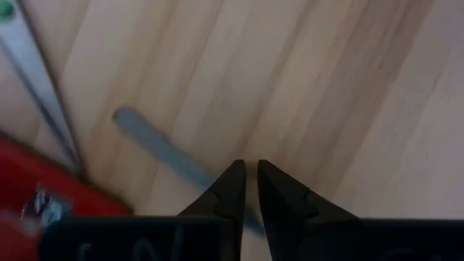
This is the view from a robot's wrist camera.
Input: What movement along the gripper's own three axes takes its tips to the grey crayon at pixel <156, 145>? Reply in plain English.
Output: My fingers reach the grey crayon at pixel <156, 145> once I move 1.8 inches left, 0.5 inches up and 0.1 inches forward.
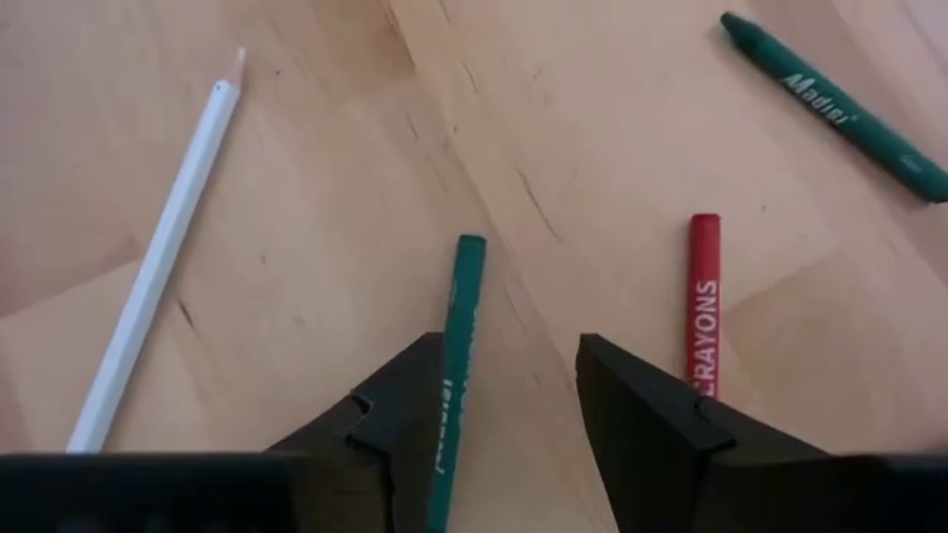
Input: What movement along the gripper's own three axes takes its tips to the green crayon at pixel <461, 356>? Reply in plain English.
Output: My fingers reach the green crayon at pixel <461, 356> once I move 0.5 inches left, 0.4 inches down and 0.6 inches forward.
